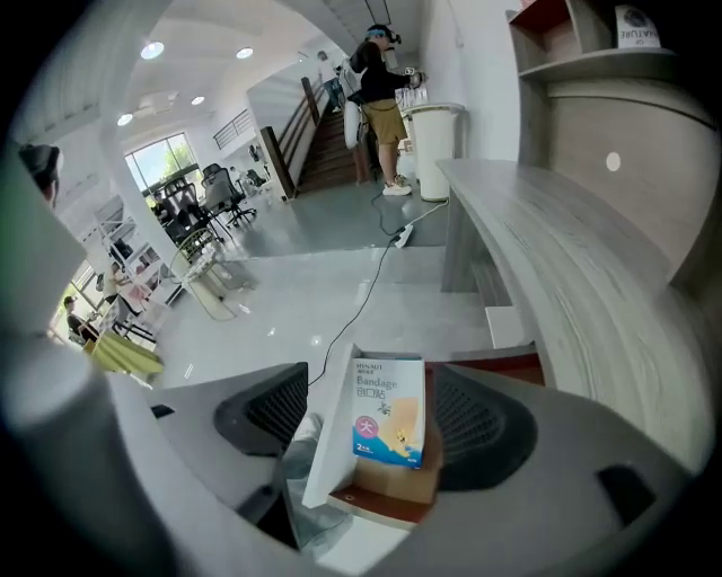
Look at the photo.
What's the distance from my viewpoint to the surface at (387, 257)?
Depth: 40.2 in.

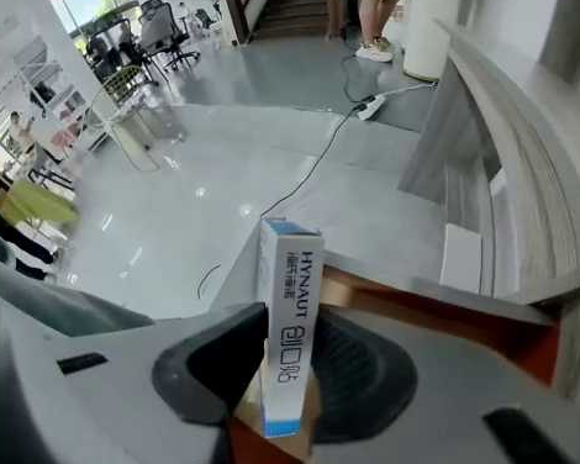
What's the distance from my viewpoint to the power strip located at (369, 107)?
Depth: 26.1 in.

